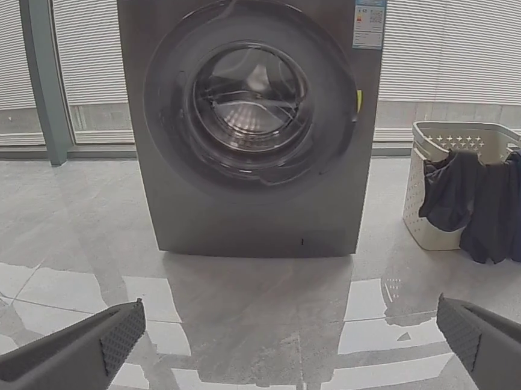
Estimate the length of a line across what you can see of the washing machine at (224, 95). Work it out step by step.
True span ≈ 57.4 cm
Edges: (127, 95), (377, 95)
Span in the image = 377 - 127 = 250 px
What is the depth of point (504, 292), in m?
0.720
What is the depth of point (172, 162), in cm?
71.9
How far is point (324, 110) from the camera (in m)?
0.689
